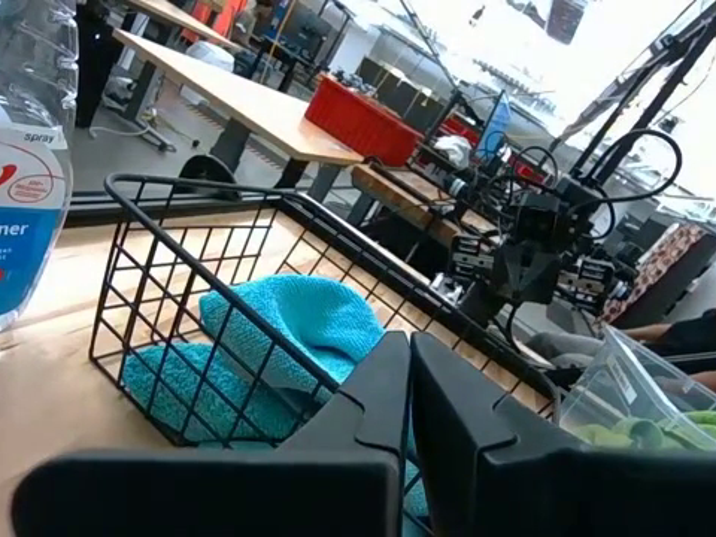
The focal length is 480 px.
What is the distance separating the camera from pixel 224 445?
275mm

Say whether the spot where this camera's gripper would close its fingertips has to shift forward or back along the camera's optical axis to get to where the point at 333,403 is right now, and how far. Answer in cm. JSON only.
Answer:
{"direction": "back", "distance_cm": 3.8}

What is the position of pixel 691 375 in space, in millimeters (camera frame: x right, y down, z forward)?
(469, 150, 662)

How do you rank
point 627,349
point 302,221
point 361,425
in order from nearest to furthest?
point 361,425 → point 627,349 → point 302,221

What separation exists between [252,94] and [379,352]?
79.58 inches

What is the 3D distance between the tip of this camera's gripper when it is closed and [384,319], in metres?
0.53

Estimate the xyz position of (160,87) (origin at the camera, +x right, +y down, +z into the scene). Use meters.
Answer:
(-1.527, -1.401, 3.758)

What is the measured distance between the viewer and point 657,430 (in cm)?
41.4

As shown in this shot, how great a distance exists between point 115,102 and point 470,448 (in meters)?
4.17

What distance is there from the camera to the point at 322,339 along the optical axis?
0.864ft

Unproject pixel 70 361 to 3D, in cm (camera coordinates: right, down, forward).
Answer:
(-18.0, 5.9, 30.5)

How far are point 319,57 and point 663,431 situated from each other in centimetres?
517.3

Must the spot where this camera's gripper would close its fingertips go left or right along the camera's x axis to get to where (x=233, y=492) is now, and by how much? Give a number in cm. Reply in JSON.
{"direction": "left", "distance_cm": 2.2}

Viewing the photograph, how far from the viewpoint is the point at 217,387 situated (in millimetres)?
259

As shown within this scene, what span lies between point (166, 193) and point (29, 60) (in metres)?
0.34

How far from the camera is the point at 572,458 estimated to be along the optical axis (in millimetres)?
39

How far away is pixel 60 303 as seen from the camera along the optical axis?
345 millimetres

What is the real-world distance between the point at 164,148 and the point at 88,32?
86.2 centimetres

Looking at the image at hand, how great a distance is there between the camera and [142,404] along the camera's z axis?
300 mm

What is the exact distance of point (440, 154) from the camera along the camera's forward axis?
10.445ft

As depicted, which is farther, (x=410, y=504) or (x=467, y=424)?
(x=410, y=504)

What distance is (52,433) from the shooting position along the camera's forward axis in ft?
0.85

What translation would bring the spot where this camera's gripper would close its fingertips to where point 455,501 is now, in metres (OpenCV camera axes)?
(0.002, 0.015, -0.038)

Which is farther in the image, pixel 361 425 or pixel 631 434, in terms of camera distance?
pixel 631 434

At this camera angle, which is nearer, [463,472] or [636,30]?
[463,472]

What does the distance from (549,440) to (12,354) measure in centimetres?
32.4

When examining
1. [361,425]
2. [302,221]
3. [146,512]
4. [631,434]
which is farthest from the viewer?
[302,221]
